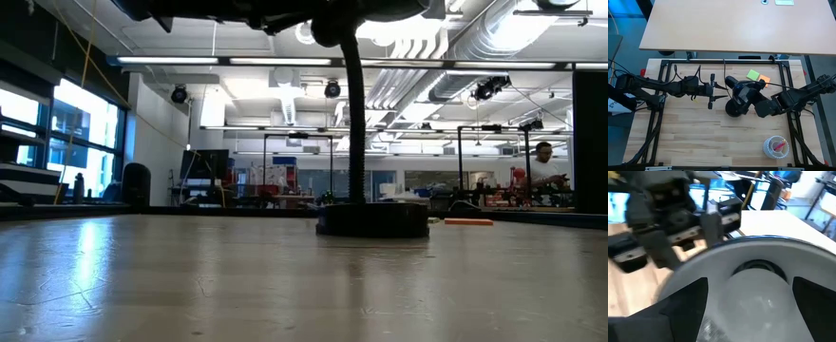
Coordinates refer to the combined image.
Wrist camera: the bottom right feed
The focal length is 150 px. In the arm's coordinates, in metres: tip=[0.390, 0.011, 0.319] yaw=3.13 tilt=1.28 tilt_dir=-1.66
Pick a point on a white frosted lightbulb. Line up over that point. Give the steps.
White frosted lightbulb: at (756, 289)
Where the gripper would land: (736, 317)
Offset right in the image ≈ 0.011 m
Offset up in the image ≈ 0.015 m
Image right, in the arm's axes = (cos(yaw), sin(yaw)) = (cos(3.13), sin(3.13)) = (-1.000, 0.012)
Image up, in the arm's axes = (-sin(yaw), cos(yaw)) = (-0.012, -1.000)
Move = offset right × image right + offset up × image up = 0.011 × (-1.000, 0.012) + 0.015 × (-0.012, -1.000) = (-0.011, -0.015) m
Goal = tip + move = (0.390, 0.011) + (-0.011, -0.015) = (0.379, -0.004) m
Length of the move = √((-0.011)² + (-0.015)²) = 0.019 m
Already lined up (within 0.02 m)? 0.019 < 0.02, so yes
